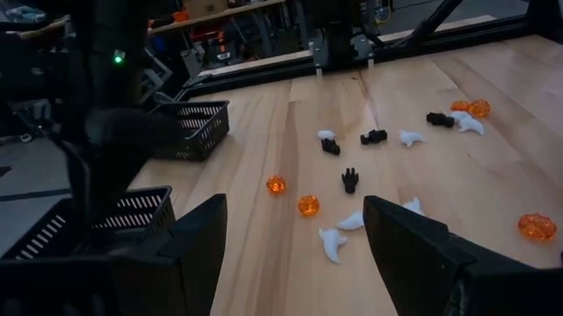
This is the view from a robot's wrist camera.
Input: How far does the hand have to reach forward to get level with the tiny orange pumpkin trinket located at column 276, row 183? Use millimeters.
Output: 219 mm or so.
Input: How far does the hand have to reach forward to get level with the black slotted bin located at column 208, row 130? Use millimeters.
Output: 322 mm or so.
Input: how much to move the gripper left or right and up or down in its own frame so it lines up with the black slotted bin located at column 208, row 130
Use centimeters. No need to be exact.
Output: The sideways and vertical offset from the gripper's axis to the black slotted bin located at column 208, row 130 is 12 cm to the left and 5 cm down.
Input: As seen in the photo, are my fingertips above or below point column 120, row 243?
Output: In the photo, the fingertips are above point column 120, row 243.
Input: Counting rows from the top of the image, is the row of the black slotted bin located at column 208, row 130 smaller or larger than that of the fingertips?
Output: The row number is smaller for the black slotted bin located at column 208, row 130.
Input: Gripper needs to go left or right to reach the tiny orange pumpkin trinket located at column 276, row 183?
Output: For the tiny orange pumpkin trinket located at column 276, row 183, it's left.
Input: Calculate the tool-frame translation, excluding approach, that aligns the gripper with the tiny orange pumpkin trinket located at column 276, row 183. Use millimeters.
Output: To line the gripper up with the tiny orange pumpkin trinket located at column 276, row 183 in its own frame, it should move 19 mm to the left and 88 mm down.
